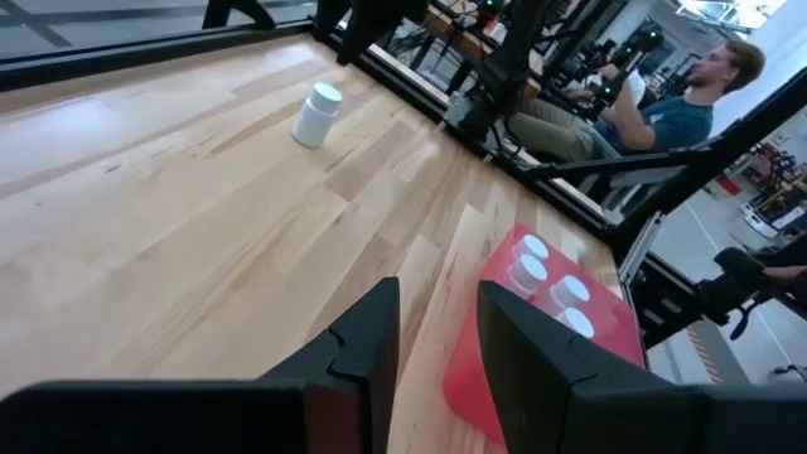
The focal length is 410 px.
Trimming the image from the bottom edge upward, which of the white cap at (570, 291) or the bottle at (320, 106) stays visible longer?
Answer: the bottle
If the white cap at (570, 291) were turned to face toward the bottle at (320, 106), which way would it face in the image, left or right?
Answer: left
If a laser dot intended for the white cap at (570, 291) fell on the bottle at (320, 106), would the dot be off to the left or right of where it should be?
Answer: left
